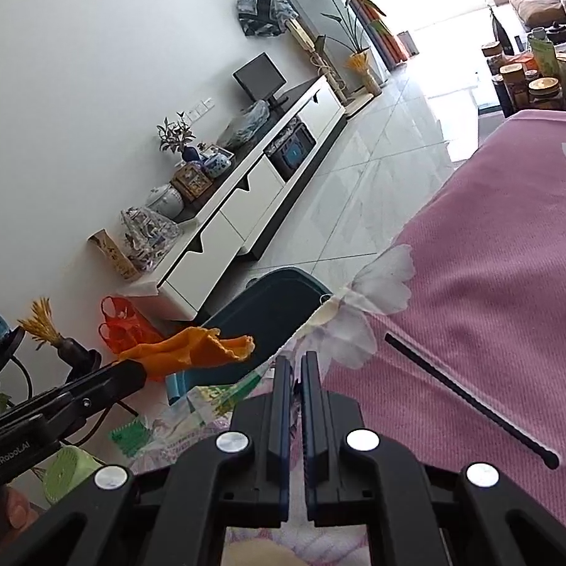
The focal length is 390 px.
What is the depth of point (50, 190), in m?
1.480
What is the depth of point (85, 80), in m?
1.597
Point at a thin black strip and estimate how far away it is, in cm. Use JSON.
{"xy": [471, 404], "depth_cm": 15.1}
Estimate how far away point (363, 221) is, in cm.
167.7
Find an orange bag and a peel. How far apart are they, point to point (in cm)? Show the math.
Orange bag: pixel (125, 322), depth ≈ 145.6 cm
Peel: pixel (194, 347), depth ≈ 21.8 cm
Difference across the image ≈ 64.0 cm
Depth difference = 145.6 − 21.8 = 123.8 cm
Straight-line distance = √(difference across the image² + depth difference²) = √(64.0² + 123.8²) = 139.4 cm
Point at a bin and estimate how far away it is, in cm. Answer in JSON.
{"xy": [270, 300], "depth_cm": 45.5}
